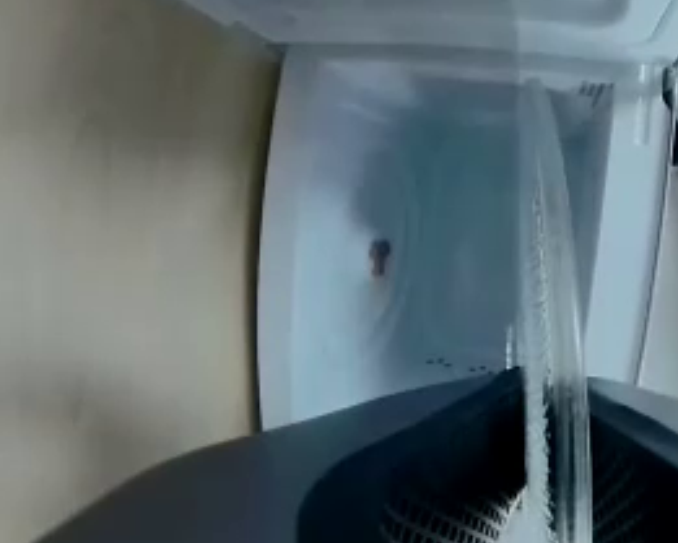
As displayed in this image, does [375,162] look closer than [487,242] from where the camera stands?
Yes

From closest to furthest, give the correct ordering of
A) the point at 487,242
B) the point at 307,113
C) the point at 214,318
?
the point at 307,113 < the point at 214,318 < the point at 487,242

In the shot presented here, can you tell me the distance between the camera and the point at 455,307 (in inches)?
17.14

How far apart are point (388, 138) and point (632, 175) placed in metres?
0.228

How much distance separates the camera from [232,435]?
310mm

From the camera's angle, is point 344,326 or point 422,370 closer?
point 344,326

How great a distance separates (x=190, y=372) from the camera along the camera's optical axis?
0.270 m

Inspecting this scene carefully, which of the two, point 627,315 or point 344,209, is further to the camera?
point 344,209

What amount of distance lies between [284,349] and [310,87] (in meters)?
0.168

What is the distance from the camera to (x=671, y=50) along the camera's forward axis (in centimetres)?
10.6

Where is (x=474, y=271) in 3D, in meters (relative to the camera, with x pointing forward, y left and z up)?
(0.422, -0.144, -0.003)

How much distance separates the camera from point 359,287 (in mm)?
366

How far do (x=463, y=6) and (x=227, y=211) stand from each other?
0.191 m

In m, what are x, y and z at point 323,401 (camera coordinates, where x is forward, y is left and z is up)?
(0.326, 0.015, -0.100)

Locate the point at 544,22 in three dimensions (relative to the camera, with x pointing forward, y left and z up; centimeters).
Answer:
(12.5, -7.6, 10.3)

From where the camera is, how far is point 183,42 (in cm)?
20.2

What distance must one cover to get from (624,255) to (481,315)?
0.902 feet

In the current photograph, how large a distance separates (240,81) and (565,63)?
196 mm

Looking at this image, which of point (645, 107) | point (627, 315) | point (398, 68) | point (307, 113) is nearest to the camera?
point (645, 107)

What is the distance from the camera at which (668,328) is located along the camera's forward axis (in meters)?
2.368

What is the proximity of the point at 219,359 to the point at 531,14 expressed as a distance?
0.279m

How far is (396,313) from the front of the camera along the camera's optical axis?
16.61 inches

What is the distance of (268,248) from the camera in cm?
27.3
